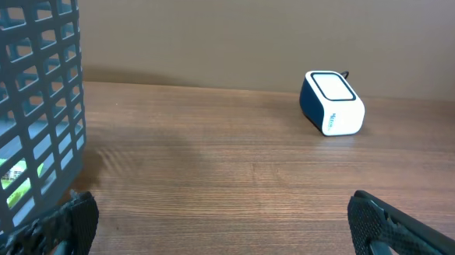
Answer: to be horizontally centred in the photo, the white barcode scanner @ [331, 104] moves left.
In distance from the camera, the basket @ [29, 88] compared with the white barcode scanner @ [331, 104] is closer.
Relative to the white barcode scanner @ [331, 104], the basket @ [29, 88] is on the left in the image.
